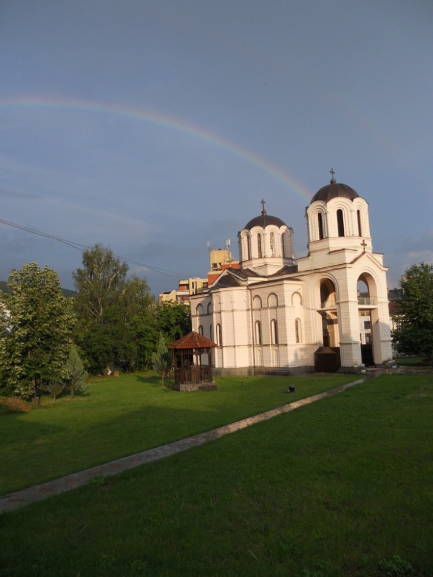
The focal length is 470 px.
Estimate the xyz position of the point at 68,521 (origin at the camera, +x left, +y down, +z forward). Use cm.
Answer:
(189, 299, 602)

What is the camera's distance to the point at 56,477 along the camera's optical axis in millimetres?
8502

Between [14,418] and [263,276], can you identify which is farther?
[263,276]

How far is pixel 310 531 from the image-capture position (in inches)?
208

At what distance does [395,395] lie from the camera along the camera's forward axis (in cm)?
1570

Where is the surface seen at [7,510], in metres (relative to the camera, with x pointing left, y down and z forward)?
(3.01, 3.20, 6.77)

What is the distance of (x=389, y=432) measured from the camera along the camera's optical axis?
385 inches

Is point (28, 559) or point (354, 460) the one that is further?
point (354, 460)

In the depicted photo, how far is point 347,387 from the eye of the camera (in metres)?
20.5

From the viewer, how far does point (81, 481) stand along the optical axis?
26.6ft

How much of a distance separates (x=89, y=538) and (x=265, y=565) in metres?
2.13

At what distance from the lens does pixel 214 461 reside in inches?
339

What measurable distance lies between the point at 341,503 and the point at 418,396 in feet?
33.5

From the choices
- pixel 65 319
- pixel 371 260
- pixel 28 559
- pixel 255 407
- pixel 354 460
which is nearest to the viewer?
pixel 28 559

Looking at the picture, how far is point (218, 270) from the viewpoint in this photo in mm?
72653

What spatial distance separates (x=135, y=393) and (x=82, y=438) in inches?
449

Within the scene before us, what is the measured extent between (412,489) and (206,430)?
6708 mm

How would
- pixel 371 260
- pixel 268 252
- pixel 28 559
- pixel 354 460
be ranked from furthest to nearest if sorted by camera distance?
pixel 268 252 > pixel 371 260 > pixel 354 460 > pixel 28 559

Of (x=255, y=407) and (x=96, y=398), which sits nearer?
(x=255, y=407)

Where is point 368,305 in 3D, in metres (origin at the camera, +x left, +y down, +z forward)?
(-9.80, 1.12, 30.38)

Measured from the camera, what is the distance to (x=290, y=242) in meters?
37.6

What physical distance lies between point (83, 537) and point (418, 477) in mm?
4664

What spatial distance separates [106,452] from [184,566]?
239 inches
